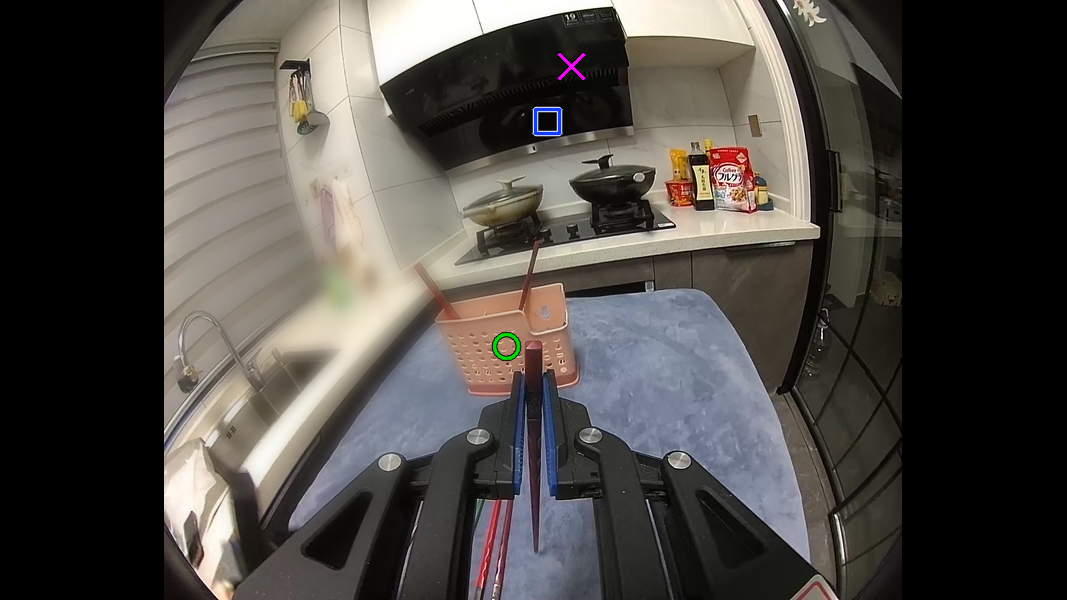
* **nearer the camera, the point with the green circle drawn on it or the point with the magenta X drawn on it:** the point with the green circle drawn on it
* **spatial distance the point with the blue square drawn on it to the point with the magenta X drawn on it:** 31cm
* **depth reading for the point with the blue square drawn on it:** 100cm
